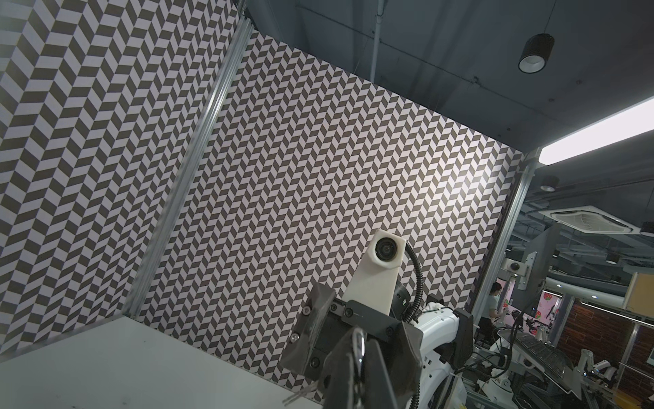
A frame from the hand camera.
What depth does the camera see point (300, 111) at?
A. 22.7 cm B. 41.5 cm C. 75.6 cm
C
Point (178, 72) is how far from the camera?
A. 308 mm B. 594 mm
B
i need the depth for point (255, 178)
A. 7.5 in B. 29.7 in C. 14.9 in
B
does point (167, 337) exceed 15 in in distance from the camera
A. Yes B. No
A
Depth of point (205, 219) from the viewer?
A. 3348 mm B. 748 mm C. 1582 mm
B
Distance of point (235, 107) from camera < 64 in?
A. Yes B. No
A
